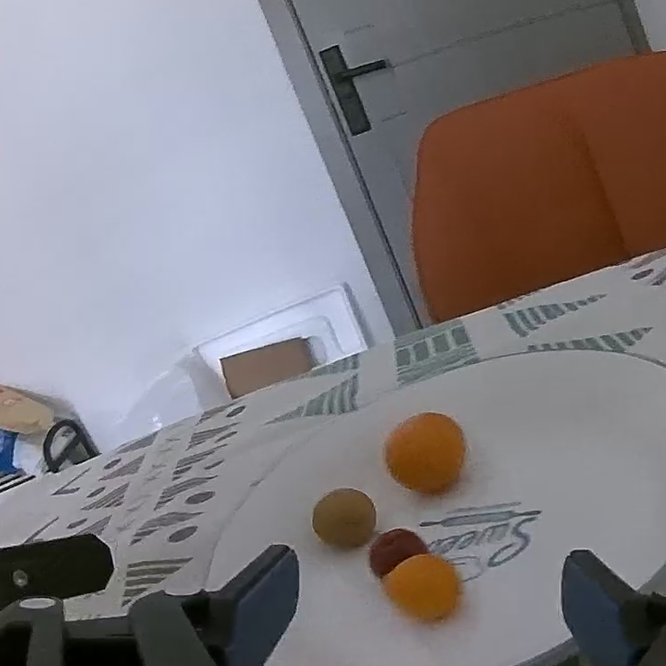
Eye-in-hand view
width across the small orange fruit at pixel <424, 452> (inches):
1.4
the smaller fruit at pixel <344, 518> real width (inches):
1.1
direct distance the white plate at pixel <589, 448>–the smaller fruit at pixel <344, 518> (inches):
4.3
